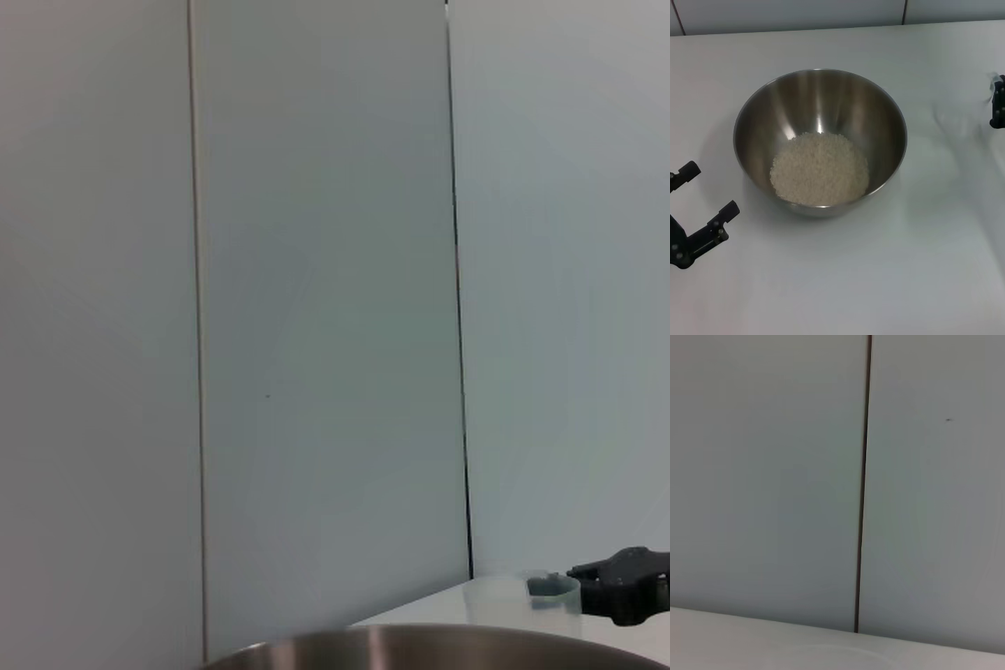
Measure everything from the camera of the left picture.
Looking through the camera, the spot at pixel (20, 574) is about 53.3 centimeters away.
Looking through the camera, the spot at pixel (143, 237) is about 63.0 centimeters away.
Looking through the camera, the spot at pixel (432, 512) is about 90.0 centimeters away.
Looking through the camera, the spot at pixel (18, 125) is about 55.7 centimeters away.
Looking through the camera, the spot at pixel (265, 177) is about 74.3 centimeters away.
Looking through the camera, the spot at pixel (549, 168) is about 92.7 centimeters away.
